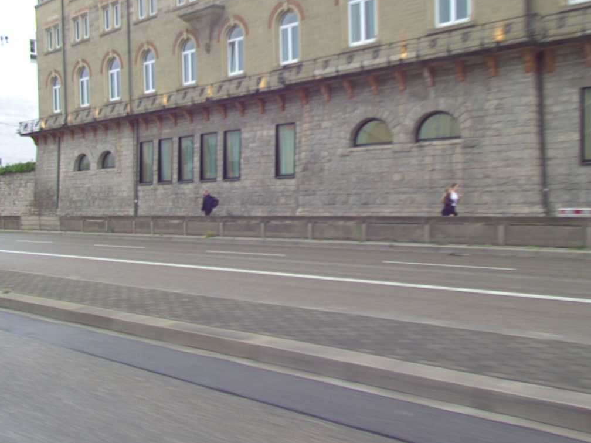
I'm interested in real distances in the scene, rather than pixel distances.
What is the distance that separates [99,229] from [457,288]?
2152 centimetres

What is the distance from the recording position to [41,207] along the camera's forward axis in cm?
3789

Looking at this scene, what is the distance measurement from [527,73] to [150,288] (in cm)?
1416

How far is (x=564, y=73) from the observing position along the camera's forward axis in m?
18.6

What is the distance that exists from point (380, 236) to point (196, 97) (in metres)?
14.5

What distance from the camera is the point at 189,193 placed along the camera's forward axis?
29.1m

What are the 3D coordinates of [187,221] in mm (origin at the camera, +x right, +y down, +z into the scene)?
(-4446, 16, 23687)

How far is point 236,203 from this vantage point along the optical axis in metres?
27.0

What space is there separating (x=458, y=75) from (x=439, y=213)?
4.74 metres

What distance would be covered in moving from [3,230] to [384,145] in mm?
23770

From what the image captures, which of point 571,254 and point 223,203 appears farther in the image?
point 223,203

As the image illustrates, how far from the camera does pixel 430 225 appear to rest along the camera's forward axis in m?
17.3

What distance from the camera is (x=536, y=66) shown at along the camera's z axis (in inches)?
741

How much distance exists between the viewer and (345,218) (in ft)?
62.3

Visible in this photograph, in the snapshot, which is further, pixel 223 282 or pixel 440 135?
pixel 440 135

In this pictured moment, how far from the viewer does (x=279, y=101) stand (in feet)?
82.5

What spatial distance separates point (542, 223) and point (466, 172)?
478cm

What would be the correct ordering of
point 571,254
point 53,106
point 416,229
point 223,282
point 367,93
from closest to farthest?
point 223,282
point 571,254
point 416,229
point 367,93
point 53,106

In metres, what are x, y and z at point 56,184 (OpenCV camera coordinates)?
(-15.46, -2.30, 36.82)

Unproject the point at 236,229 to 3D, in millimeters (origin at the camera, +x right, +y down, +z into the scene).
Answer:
(-2243, 303, 22002)

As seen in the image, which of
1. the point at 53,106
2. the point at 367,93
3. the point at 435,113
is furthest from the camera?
the point at 53,106

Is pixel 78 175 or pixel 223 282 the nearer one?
pixel 223 282

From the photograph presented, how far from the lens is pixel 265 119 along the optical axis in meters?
26.0
